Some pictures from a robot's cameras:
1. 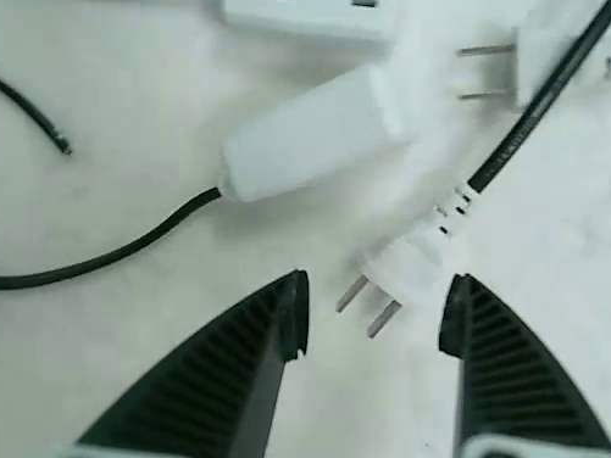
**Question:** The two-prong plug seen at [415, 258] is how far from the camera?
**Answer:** Roughly 16.4 centimetres

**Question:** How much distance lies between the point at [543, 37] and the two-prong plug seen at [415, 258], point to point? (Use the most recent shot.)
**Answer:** Roughly 7.3 centimetres

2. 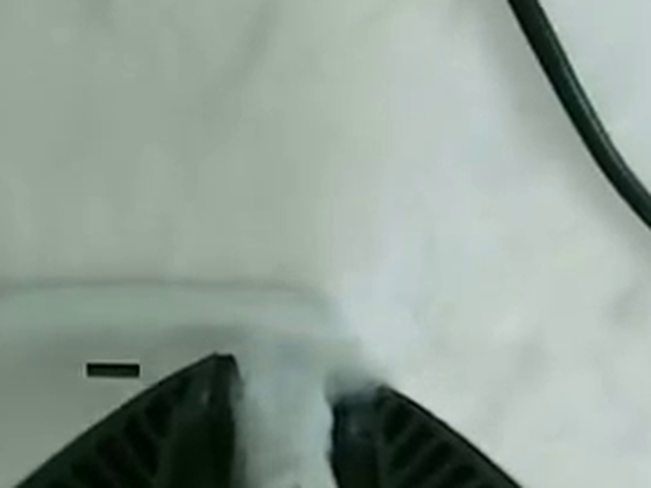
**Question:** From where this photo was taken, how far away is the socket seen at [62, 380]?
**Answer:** Roughly 15.6 centimetres

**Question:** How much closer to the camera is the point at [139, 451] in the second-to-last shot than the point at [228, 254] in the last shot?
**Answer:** 7.9 centimetres

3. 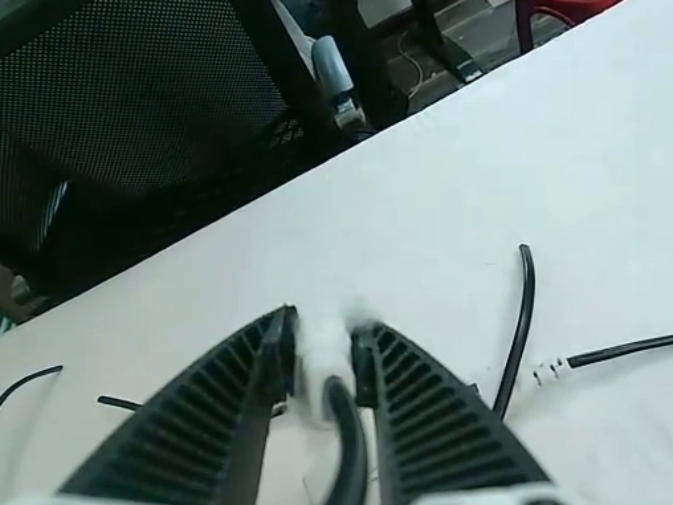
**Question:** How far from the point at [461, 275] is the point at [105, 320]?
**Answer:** Roughly 25.2 centimetres

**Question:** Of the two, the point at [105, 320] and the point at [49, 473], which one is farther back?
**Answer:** The point at [105, 320]

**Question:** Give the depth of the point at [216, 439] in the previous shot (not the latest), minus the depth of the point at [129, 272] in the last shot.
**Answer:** -31.7 centimetres

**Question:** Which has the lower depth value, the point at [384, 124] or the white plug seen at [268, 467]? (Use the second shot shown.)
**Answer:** The white plug seen at [268, 467]

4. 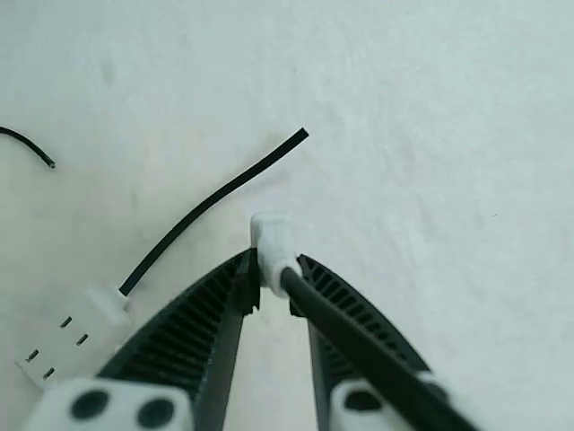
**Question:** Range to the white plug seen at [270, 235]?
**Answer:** Roughly 13.7 centimetres

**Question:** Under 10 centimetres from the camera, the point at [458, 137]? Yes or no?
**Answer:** No

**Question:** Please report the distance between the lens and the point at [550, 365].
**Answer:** Roughly 19.2 centimetres

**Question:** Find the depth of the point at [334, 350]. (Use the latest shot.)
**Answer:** Roughly 9.0 centimetres

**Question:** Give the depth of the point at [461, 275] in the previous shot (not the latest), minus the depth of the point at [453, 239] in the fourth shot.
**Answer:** 10.3 centimetres

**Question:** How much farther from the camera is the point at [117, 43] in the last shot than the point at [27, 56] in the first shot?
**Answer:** 5.8 centimetres

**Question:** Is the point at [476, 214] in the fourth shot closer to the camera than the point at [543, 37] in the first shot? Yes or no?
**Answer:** No

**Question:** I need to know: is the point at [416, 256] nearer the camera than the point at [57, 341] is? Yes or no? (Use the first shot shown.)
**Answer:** Yes

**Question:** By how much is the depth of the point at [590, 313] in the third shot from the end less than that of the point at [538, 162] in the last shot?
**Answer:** 3.7 centimetres

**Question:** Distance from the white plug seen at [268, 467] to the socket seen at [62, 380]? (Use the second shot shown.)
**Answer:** Roughly 4.6 centimetres

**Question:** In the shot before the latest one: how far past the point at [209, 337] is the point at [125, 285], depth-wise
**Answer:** Roughly 7.0 centimetres

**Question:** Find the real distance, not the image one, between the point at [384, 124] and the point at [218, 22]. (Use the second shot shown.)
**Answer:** Roughly 2.9 centimetres

